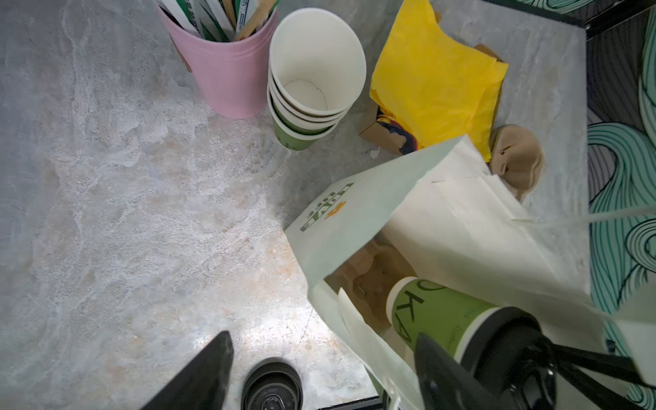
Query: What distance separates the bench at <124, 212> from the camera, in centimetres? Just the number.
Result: 31.2
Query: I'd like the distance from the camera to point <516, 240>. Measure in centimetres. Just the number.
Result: 17.1
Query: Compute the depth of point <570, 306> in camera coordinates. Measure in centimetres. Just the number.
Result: 17.1
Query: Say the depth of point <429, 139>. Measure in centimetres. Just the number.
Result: 38.2
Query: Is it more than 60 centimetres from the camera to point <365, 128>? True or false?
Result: False
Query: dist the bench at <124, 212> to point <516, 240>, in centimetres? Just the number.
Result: 43.8
